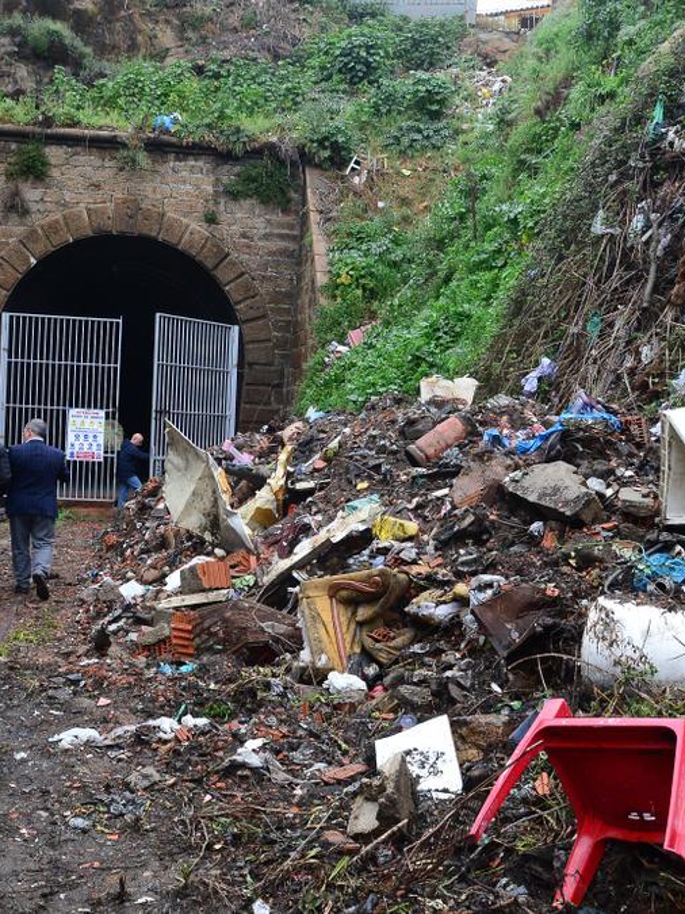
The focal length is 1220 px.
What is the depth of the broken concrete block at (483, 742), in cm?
419.9
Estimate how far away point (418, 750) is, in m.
4.082
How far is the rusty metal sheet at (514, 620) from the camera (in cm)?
468.8
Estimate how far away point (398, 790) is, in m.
3.590
